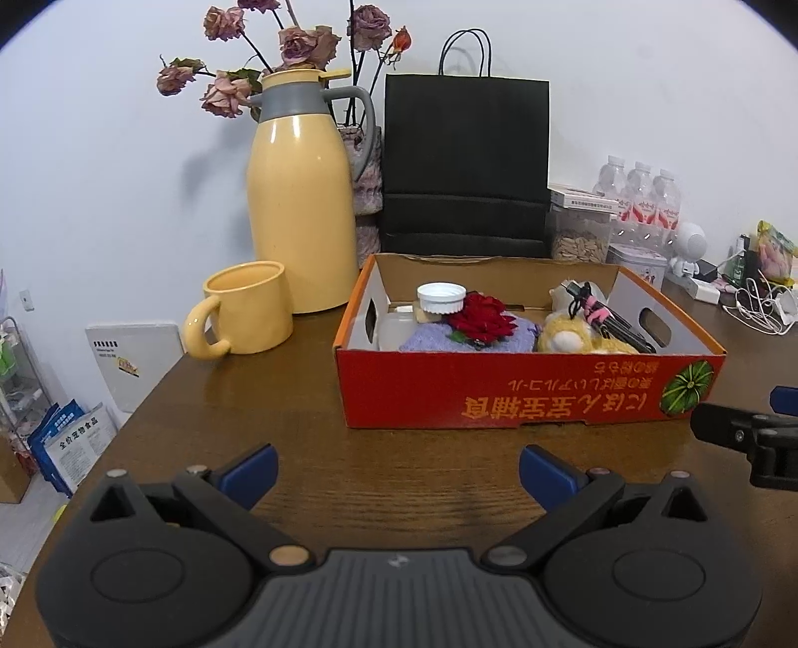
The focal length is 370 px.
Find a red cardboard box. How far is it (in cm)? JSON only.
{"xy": [524, 393], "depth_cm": 25.3}
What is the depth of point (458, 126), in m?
0.475
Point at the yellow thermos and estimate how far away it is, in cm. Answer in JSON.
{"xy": [299, 210], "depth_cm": 39.8}
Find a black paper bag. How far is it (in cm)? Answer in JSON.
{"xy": [466, 165], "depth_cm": 50.4}
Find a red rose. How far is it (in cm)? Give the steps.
Pixel: (481, 321)
Opposite edges: (463, 304), (501, 341)
Size in pixels = sqrt((501 - 463)^2 + (341 - 304)^2) = 53 px
Real size ≈ 4.6 cm
Distance from the camera = focal length * real size / size in pixels = 370 * 4.6 / 53 = 32.1 cm
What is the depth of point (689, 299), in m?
0.528
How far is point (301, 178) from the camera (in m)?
0.381
